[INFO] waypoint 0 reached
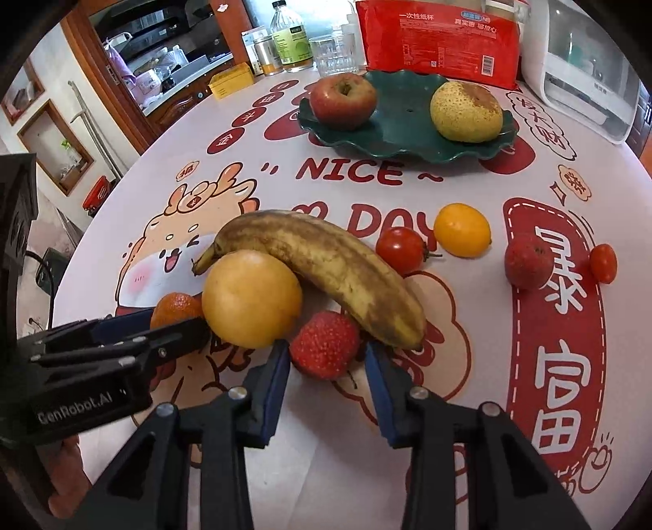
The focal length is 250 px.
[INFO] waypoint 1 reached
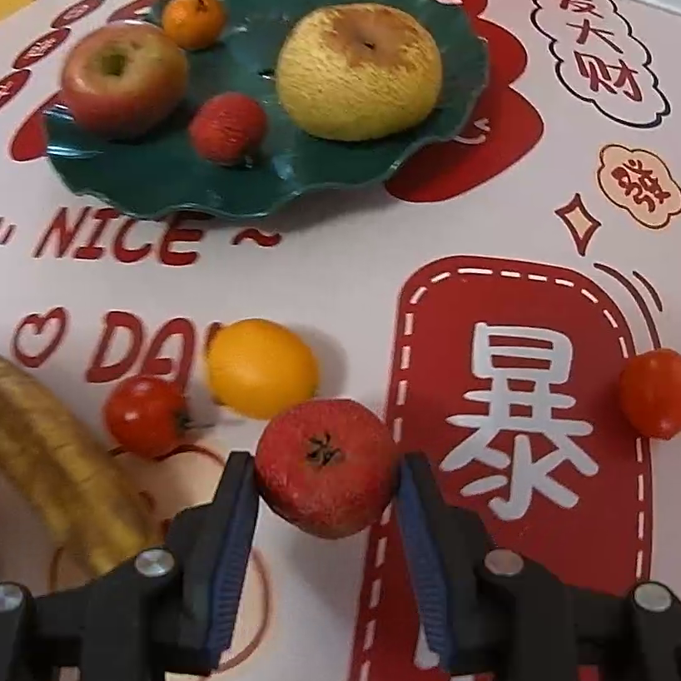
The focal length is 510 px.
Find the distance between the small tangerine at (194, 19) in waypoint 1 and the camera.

260 millimeters

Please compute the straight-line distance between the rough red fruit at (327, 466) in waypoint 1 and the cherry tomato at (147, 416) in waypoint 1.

72 millimeters

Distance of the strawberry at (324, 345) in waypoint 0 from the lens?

107 millimeters

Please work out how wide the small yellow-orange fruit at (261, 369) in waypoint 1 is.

36 millimeters

